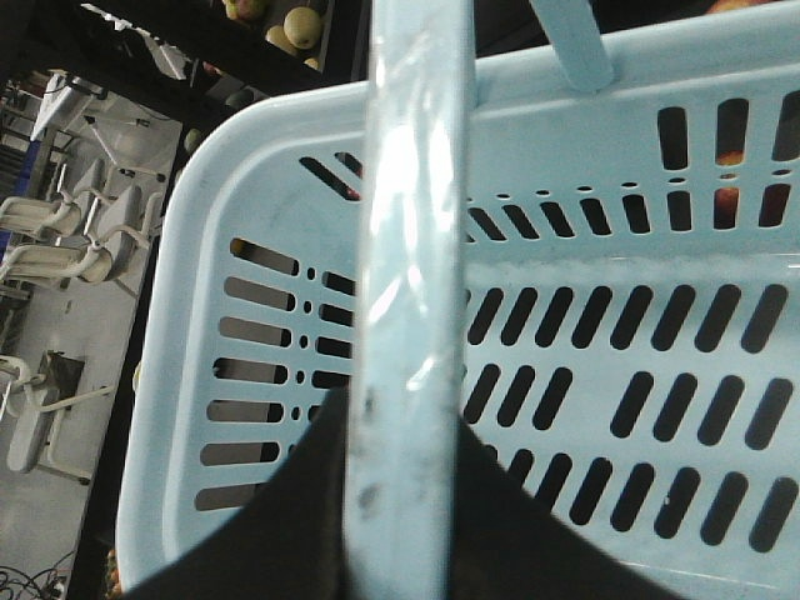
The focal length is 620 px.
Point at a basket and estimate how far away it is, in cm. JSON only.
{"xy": [201, 225], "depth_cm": 23.8}
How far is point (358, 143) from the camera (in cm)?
22.1
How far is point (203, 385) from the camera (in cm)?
24.1
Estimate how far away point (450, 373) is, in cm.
7.8
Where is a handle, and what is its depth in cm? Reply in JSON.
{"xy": [413, 250], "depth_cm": 8.1}
